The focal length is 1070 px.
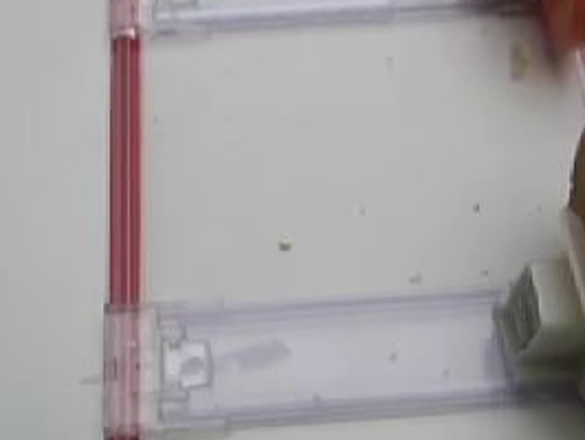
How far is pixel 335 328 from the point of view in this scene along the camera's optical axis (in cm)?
33.9

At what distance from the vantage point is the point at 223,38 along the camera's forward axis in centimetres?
38.1

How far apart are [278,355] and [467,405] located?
2.28 inches

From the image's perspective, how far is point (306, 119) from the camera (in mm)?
368

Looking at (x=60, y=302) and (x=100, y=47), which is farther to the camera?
(x=100, y=47)

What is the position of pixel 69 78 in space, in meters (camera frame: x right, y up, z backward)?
(-0.079, 0.050, -0.374)

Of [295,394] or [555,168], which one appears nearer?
[295,394]

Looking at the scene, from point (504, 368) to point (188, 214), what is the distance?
0.110 meters

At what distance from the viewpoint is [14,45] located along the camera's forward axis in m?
0.379

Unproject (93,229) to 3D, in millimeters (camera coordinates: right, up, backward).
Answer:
(-65, -3, -352)

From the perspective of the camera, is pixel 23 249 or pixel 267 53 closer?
pixel 23 249

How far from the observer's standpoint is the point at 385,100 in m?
0.371

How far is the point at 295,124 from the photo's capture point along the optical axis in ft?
1.206

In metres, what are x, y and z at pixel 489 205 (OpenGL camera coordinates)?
(0.064, 0.005, -0.356)

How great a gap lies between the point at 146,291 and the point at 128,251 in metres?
0.015

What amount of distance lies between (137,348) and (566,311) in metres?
0.129

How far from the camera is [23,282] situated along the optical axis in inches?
13.56

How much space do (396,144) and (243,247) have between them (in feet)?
0.209

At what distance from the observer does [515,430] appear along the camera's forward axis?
32.8cm

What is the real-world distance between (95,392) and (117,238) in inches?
1.95

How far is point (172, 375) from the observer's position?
0.333m
